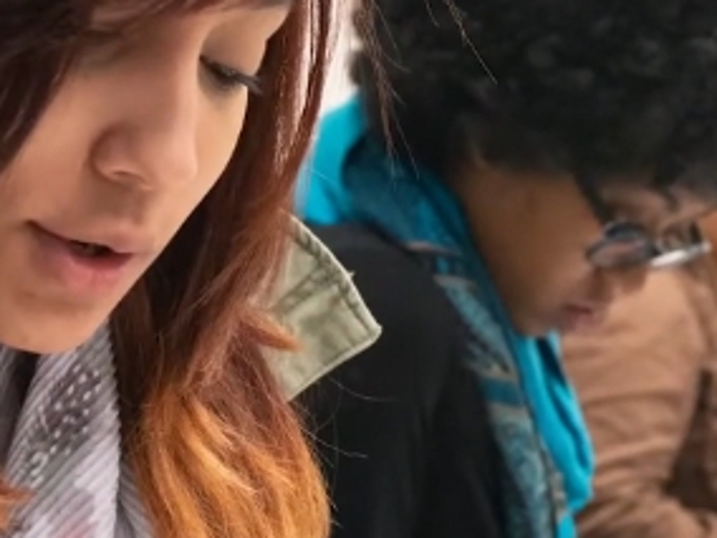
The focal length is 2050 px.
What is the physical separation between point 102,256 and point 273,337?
314 millimetres

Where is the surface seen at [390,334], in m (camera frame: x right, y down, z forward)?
(0.03, 0.06, 1.75)

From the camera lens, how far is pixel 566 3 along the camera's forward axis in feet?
6.25

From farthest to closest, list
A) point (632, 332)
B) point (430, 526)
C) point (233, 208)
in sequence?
point (632, 332), point (430, 526), point (233, 208)

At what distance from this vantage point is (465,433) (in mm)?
1797

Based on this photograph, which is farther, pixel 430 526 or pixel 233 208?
pixel 430 526

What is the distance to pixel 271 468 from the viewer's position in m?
1.25

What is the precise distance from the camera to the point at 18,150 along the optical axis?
0.93 m

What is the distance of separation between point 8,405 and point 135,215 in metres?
0.21

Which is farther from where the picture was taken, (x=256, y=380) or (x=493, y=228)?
(x=493, y=228)

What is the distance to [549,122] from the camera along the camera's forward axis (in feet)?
6.20

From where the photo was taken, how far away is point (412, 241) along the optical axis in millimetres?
1851

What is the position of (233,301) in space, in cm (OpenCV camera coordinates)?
(-7, 2, 118)

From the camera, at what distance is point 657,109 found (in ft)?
6.12

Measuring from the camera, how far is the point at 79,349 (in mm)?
1128

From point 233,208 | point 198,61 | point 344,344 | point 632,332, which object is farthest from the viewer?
point 632,332

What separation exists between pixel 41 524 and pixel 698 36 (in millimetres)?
1009

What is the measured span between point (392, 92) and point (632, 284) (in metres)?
0.30

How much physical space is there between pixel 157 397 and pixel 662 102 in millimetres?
840

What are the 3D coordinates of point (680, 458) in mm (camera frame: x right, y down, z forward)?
(411, 243, 2594)

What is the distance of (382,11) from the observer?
2.03 metres

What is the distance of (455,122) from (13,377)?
0.89 m

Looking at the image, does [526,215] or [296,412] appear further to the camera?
[526,215]
